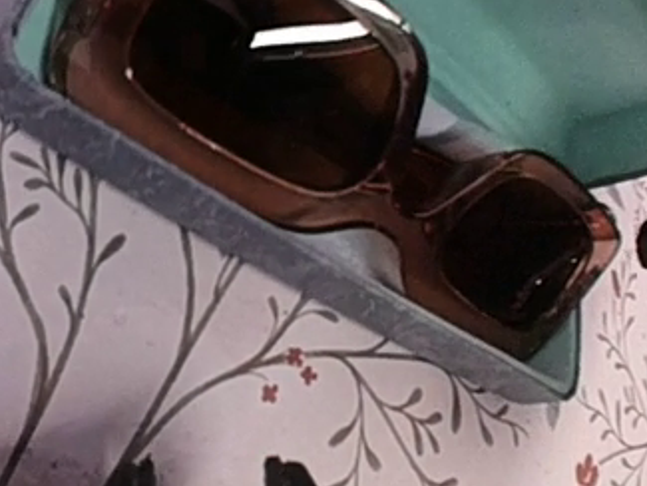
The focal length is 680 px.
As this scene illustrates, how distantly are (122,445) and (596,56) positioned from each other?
145mm

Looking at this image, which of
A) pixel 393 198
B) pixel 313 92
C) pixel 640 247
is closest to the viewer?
pixel 313 92

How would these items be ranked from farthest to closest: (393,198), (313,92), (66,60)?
(393,198) → (313,92) → (66,60)

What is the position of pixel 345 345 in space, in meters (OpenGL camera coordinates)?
(0.005, -0.022, -0.144)

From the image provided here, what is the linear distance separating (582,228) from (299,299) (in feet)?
0.25

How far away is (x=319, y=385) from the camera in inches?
5.37

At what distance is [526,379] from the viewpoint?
0.17 meters

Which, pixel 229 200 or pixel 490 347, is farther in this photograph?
pixel 490 347

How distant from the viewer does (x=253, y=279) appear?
0.13 m

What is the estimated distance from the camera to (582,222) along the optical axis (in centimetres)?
16.4

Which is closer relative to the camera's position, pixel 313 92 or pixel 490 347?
pixel 313 92

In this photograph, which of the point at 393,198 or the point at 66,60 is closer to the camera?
the point at 66,60

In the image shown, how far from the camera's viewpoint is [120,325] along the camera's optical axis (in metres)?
0.11

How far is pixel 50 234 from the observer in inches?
4.07

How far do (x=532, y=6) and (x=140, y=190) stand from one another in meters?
0.10

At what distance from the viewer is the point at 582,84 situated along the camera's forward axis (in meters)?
0.18

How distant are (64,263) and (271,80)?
0.05m

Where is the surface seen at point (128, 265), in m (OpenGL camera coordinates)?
(-0.033, -0.004, -0.112)

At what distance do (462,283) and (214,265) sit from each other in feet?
0.20

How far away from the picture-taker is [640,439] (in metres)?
0.24

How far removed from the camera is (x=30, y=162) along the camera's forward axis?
0.10 m

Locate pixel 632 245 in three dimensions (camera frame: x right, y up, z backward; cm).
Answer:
(13.1, -0.5, -27.1)
